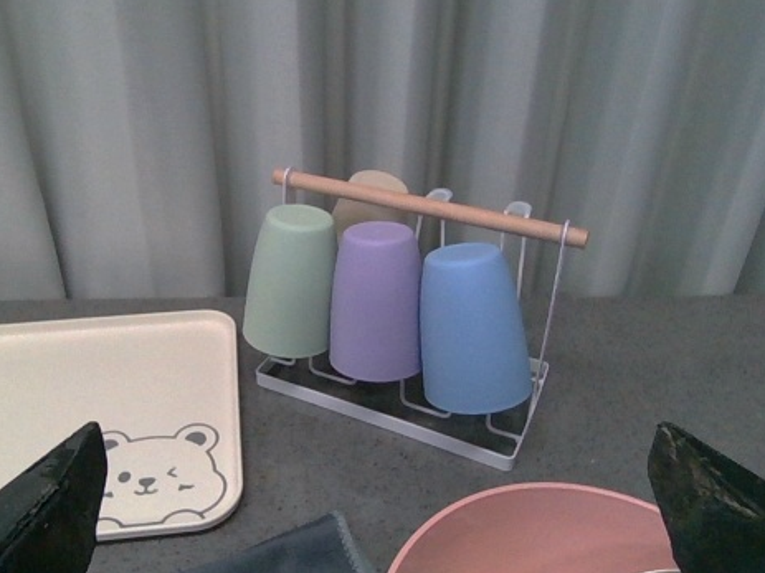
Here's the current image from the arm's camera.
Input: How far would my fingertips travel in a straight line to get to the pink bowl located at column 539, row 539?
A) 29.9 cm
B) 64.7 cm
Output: A
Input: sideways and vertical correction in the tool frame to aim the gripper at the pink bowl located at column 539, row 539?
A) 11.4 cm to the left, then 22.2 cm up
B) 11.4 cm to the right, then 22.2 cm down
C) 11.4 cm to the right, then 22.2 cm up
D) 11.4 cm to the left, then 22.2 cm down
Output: B
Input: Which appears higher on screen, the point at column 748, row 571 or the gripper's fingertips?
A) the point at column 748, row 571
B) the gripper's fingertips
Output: B
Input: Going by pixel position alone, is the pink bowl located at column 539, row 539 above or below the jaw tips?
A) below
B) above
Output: A
